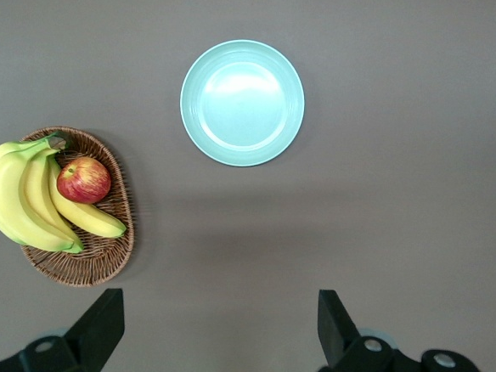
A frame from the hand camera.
Prompt: In the camera image, does the red apple near (84, 181) fail to be on the gripper's left?
Response: no

Prompt: If this photo were flipped left-to-right, on which side would the red apple near (84, 181) appear, right or left?
Response: right

